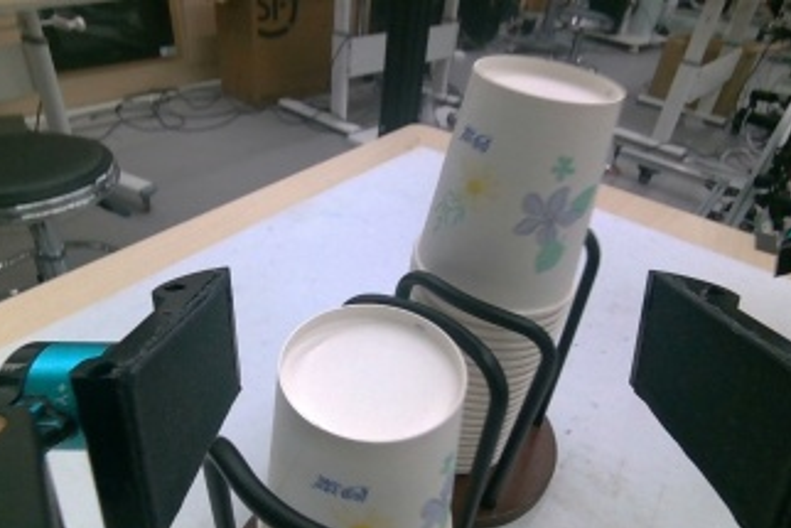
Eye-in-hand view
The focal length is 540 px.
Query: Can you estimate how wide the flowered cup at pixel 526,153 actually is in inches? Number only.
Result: 2.2
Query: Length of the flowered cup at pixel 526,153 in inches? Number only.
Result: 3.6
